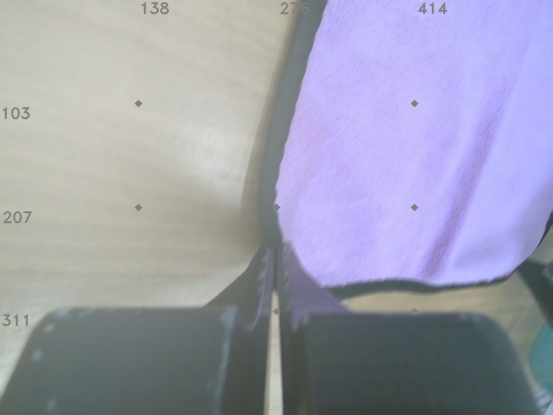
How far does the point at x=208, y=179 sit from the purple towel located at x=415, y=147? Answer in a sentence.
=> Going straight from the purple towel located at x=415, y=147 to the point at x=208, y=179 covers 11 cm.
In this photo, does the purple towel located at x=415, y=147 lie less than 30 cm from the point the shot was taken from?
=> Yep.
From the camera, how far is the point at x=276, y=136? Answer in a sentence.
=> From the lens, the point at x=276, y=136 is about 13 cm away.
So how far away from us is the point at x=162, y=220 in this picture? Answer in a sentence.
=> Seen from the camera, the point at x=162, y=220 lies at a depth of 12 cm.
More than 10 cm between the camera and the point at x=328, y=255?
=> Yep.
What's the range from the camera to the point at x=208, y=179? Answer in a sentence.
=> The photo places the point at x=208, y=179 at a depth of 13 cm.
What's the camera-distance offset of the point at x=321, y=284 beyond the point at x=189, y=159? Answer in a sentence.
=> From the camera, the point at x=321, y=284 is more distant than the point at x=189, y=159 by 5 cm.
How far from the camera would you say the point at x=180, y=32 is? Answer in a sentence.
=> The distance between the lens and the point at x=180, y=32 is 11 cm.
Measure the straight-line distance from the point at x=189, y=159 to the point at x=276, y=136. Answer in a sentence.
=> Measured point to point, the point at x=189, y=159 and the point at x=276, y=136 are 3 cm apart.
